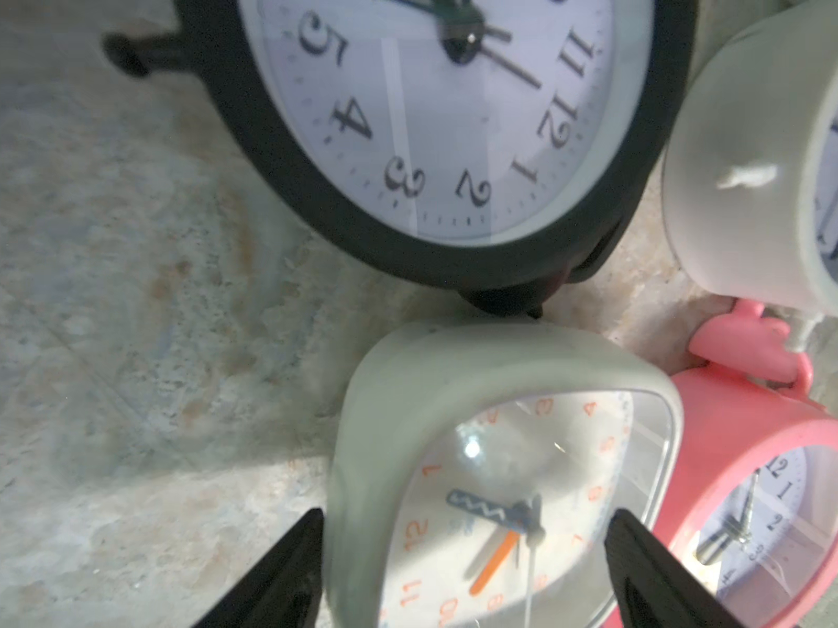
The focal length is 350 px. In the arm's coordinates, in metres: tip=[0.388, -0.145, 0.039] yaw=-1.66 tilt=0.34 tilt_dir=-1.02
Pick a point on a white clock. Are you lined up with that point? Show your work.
White clock: pixel (775, 225)
Where the gripper would land: (441, 453)
Offset right in the picture ≈ 0.091 m
Offset up in the picture ≈ 0.071 m
Picture right, in the arm's axes = (cos(yaw), sin(yaw)) = (cos(-1.66), sin(-1.66)) = (-0.089, -0.996)
Picture up, in the arm's axes = (-sin(yaw), cos(yaw)) = (0.996, -0.089)
Move = offset right × picture right + offset up × picture up = 0.091 × (-0.089, -0.996) + 0.071 × (0.996, -0.089) = (0.063, -0.097) m
Goal = tip + move = (0.388, -0.145) + (0.063, -0.097) = (0.451, -0.242) m
Length of the move = √(0.063² + (-0.097)²) = 0.116 m
Lined up (within 0.02 m)? 0.116 ≥ 0.02, so no
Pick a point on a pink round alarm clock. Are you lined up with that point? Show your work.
Pink round alarm clock: pixel (761, 515)
Where the gripper would land: (441, 453)
Offset right in the picture ≈ 0.133 m
Offset up in the picture ≈ -0.040 m
Picture right, in the arm's axes = (cos(yaw), sin(yaw)) = (cos(-1.66), sin(-1.66)) = (-0.089, -0.996)
Picture up, in the arm's axes = (-sin(yaw), cos(yaw)) = (0.996, -0.089)
Move = offset right × picture right + offset up × picture up = 0.133 × (-0.089, -0.996) + (-0.040) × (0.996, -0.089) = (-0.052, -0.129) m
Goal = tip + move = (0.388, -0.145) + (-0.052, -0.129) = (0.336, -0.274) m
Length of the move = √((-0.052)² + (-0.129)²) = 0.139 m
Lined up (within 0.02 m)? 0.139 ≥ 0.02, so no
